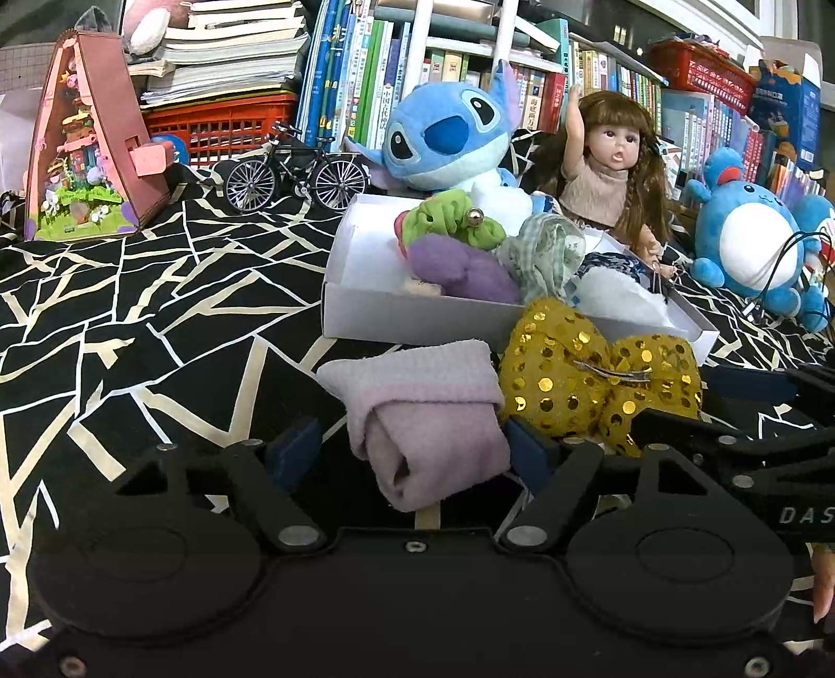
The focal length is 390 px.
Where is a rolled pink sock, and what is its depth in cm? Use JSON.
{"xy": [428, 412], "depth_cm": 13.6}
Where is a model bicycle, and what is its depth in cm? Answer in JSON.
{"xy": [298, 171], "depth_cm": 42.7}
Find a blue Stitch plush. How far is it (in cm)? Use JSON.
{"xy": [449, 140], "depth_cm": 36.5}
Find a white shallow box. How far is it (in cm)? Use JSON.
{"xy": [418, 317], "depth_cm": 21.7}
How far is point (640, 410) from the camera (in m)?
0.146
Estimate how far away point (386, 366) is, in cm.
14.8
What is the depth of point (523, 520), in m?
0.063
